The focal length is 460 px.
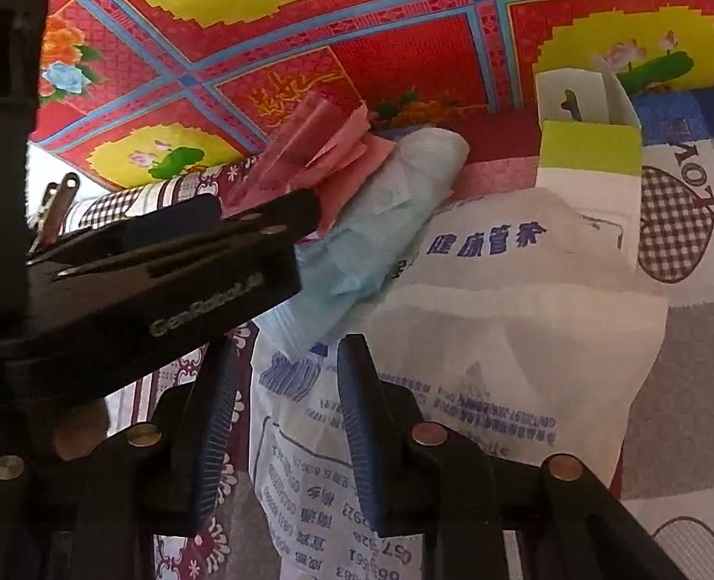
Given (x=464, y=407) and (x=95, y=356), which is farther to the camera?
(x=464, y=407)

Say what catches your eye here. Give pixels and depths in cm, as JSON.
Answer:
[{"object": "blue wrapper", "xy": [386, 216], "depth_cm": 17.9}, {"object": "white bag", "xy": [498, 327], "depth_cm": 12.2}, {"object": "carton", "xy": [590, 131], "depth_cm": 14.9}, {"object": "pink paper", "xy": [327, 157], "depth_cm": 19.4}]

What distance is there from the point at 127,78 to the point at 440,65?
0.159 metres

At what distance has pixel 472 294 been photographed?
0.136 metres

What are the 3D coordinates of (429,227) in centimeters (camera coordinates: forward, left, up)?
(17.3, -2.8, 2.3)

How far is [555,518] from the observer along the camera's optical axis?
0.065m

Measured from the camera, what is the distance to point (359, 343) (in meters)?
0.118

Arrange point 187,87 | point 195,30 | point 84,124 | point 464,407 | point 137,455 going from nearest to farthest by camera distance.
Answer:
point 137,455 → point 464,407 → point 195,30 → point 187,87 → point 84,124

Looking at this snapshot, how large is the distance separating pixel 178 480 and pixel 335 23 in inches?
7.11

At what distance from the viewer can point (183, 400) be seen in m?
0.092

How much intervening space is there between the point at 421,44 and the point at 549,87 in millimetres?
62

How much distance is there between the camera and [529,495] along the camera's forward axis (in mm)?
74

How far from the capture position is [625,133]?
0.142 metres

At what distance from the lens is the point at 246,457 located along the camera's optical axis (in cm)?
21.8

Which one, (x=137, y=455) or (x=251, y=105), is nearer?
(x=137, y=455)

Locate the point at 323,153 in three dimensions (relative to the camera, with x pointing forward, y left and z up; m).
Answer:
(0.193, 0.014, 0.059)

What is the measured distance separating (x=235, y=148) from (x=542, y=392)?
23.4 centimetres

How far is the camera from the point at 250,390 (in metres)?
0.210
